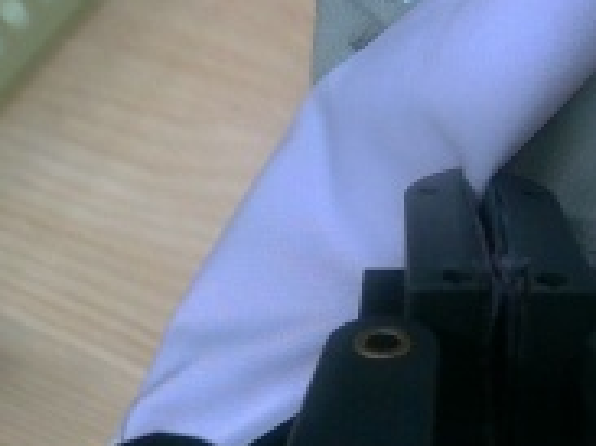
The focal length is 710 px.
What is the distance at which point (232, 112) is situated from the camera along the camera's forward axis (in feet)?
0.767

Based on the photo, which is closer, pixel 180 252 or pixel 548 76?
pixel 548 76

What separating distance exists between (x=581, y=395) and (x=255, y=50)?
0.195 metres

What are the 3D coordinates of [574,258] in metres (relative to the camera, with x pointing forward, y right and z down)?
(0.079, 0.032, 0.004)

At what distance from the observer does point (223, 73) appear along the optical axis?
0.804 feet

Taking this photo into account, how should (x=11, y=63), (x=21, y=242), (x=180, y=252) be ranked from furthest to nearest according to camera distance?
(x=11, y=63) → (x=21, y=242) → (x=180, y=252)

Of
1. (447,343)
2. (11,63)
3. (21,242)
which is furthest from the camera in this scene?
(11,63)

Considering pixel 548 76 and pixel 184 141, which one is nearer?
pixel 548 76

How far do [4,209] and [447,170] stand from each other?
17.5 centimetres

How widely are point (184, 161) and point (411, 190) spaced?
0.136 metres

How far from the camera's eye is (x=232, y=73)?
24.4 cm

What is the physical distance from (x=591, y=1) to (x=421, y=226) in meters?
0.042

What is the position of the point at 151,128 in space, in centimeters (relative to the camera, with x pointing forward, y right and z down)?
(24.2, -4.7, -3.1)

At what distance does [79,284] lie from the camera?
0.713 feet

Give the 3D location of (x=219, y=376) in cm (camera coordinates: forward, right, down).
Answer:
(12.0, -1.2, 2.5)

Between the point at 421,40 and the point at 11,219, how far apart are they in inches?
6.34

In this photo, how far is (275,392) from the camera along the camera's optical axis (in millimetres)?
107

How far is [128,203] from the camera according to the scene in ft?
0.746

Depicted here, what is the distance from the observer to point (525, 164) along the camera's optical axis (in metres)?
0.126

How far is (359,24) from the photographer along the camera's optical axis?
0.550 feet

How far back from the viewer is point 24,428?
0.198 m

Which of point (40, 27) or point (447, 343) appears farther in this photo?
point (40, 27)

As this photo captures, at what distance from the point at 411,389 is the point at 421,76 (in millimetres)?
72
